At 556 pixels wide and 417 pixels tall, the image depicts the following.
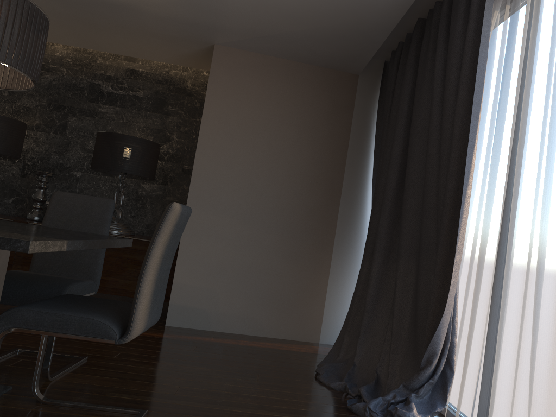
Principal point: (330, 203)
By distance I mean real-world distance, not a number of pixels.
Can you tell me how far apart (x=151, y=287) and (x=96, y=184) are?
3.60 metres

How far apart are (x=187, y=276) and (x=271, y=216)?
2.88 feet

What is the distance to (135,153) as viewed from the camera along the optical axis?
14.8 feet

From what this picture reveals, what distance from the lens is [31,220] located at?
457 centimetres

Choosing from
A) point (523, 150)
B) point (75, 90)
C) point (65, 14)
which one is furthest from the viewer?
point (75, 90)

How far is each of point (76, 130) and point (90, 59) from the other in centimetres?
78

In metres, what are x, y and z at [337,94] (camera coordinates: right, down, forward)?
(0.07, -1.01, 4.45)

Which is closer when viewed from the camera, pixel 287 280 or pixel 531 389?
pixel 531 389

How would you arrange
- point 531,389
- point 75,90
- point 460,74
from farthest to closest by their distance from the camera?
point 75,90, point 460,74, point 531,389

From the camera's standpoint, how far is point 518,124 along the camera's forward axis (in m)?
2.46

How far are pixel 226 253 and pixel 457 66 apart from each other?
97.5 inches

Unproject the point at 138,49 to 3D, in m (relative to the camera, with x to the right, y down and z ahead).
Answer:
(-1.88, -1.52, 4.69)

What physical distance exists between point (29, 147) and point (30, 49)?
3453 mm

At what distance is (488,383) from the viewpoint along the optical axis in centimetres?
235

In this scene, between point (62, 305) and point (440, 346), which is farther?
point (440, 346)

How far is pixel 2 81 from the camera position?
2.26m

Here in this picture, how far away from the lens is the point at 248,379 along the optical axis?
2.93m

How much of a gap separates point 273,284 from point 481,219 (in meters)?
2.17

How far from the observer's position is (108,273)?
4289mm

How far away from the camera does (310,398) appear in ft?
9.02

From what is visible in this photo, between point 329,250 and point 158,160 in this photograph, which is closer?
point 329,250

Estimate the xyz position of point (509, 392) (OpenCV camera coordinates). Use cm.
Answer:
(82, 86, 219)

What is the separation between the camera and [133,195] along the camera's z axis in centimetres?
504
